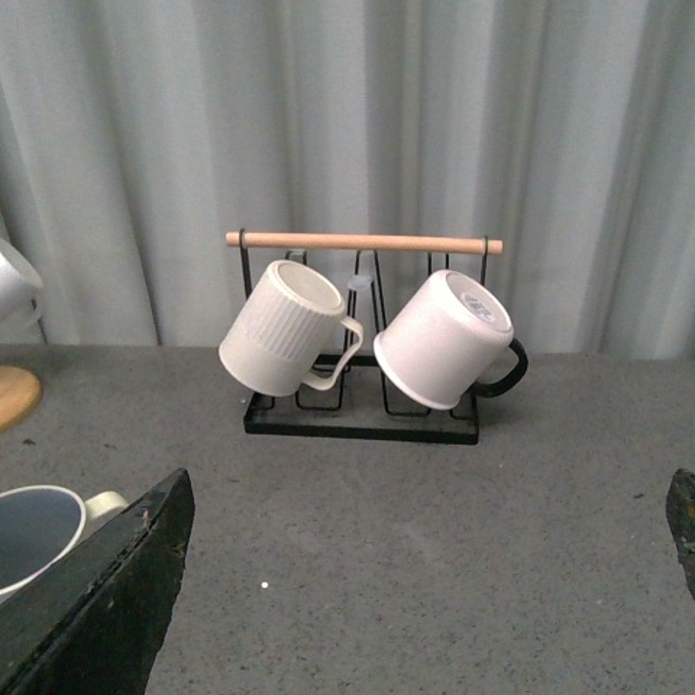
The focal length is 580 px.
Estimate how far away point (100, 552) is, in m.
0.075
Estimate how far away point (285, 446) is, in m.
0.538
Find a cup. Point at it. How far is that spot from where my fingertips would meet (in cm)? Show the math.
Where the fingertips would meet: pixel (416, 483), depth ≈ 10.0 cm
Cup: pixel (291, 314), depth ≈ 46.9 cm
Ahead = object depth - fingertip depth = 46.9 - 10.0 = 36.9 cm
Right of the fingertips ≈ -7.3 cm
Down from the fingertips ≈ -5.5 cm
Total distance = sqrt(ahead^2 + right^2 + down^2) = sqrt(36.9^2 + (-7.3)^2 + (-5.5)^2) = 38.0 cm
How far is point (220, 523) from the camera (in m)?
0.457
